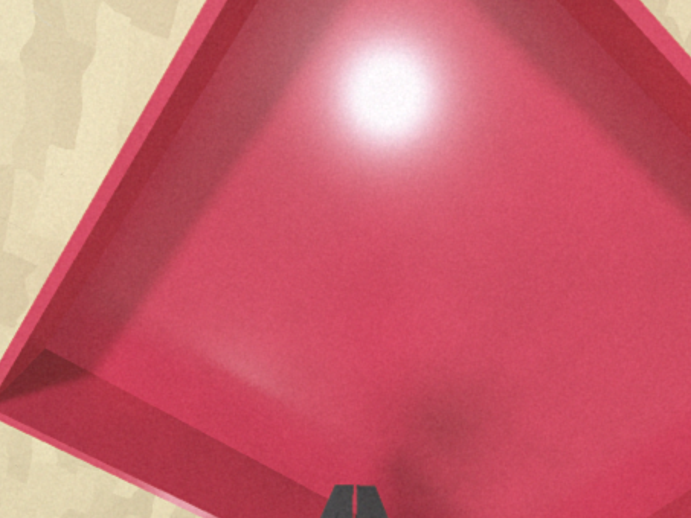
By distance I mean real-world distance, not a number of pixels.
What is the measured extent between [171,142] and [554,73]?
134 mm

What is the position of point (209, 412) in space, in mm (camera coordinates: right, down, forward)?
(-64, 72, 234)

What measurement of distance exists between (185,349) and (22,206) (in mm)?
84

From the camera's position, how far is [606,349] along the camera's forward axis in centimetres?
21.2

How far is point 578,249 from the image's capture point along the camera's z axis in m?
0.19

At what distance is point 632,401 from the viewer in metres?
0.22

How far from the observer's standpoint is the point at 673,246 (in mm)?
191

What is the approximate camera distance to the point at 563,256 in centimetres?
19.5

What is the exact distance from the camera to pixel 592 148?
0.579 feet

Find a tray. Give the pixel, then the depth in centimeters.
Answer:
[453,279], 20.1 centimeters

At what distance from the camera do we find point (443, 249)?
0.20 metres

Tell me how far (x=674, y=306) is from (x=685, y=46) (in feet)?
0.33

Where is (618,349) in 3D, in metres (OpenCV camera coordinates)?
(0.119, 0.040, 0.212)

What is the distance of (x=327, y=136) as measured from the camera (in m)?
0.18
